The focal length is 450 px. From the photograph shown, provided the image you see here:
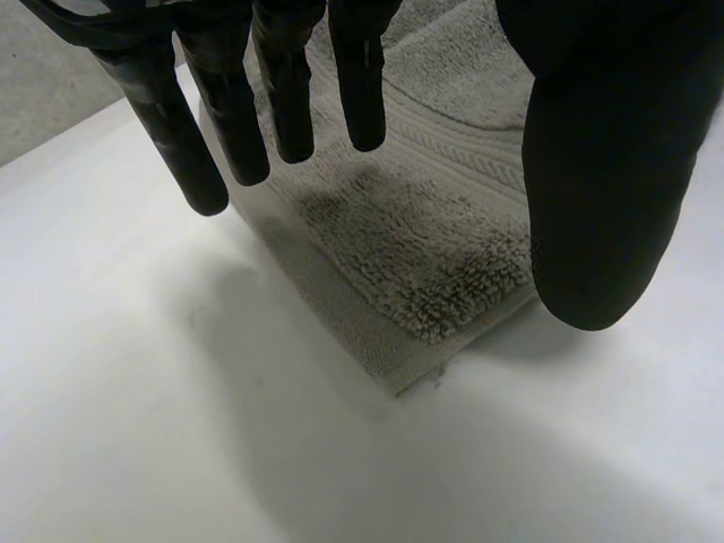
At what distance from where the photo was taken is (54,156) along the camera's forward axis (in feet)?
1.587

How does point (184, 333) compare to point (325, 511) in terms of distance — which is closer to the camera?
point (325, 511)

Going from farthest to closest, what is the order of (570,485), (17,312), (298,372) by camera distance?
(17,312) → (298,372) → (570,485)

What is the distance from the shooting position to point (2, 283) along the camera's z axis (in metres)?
0.357

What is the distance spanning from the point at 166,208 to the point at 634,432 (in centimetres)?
35.8

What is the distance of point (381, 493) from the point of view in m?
0.203

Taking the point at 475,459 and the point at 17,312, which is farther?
the point at 17,312

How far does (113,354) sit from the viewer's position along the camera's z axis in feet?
0.941

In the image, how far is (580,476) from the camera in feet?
0.622

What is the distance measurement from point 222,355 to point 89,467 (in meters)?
0.091

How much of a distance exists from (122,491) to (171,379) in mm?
63

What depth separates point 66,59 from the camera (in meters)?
0.525

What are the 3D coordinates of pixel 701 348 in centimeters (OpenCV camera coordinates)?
(16.2, 3.5, 21.0)

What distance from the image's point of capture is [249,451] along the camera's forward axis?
9.02 inches

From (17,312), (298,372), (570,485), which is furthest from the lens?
(17,312)

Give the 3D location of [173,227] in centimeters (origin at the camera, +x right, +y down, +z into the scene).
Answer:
(-15.1, -3.8, 35.2)

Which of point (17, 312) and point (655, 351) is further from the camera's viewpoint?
point (17, 312)

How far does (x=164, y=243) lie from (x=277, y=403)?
0.575 feet

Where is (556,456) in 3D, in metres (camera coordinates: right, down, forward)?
(0.086, 0.081, 0.197)

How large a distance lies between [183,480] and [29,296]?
219 mm

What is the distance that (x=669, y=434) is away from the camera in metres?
0.192

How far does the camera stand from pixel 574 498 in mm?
185

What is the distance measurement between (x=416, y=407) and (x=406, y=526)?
2.12 inches
